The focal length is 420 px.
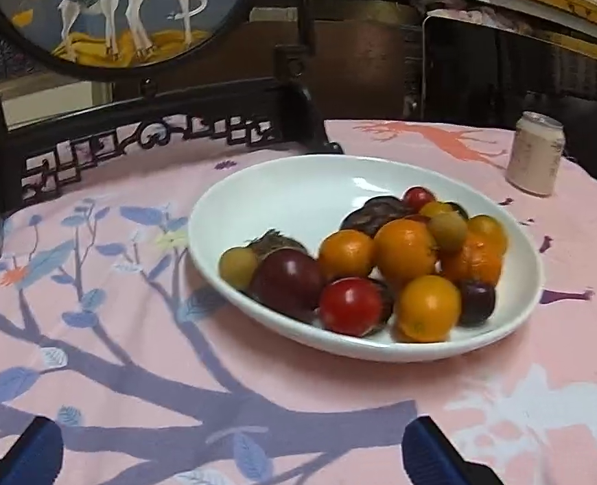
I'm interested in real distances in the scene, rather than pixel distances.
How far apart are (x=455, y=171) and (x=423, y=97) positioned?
718 millimetres

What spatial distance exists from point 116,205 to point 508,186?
439mm

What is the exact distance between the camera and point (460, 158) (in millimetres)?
537

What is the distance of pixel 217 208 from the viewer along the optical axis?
31.9 cm

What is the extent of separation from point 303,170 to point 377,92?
0.881 metres

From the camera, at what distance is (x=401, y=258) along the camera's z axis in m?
0.240

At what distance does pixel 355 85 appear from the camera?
1.144 metres

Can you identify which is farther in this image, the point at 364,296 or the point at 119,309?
the point at 119,309

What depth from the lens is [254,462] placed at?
170 millimetres

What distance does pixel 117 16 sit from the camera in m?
0.347

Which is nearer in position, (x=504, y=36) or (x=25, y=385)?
(x=25, y=385)

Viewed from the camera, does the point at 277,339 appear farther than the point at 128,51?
No

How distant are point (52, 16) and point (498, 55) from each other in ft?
3.742

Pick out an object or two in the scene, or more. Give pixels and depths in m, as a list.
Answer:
- white oval bowl [298,206]: 0.364 m
- pale pink can [534,154]: 0.438 m

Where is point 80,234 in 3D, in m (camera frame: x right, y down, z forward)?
(-0.190, -0.011, 0.336)

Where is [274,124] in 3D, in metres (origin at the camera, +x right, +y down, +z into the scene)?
(-0.026, -0.145, 0.504)

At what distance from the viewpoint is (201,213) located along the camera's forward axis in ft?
0.981

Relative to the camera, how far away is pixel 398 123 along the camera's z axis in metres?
0.648
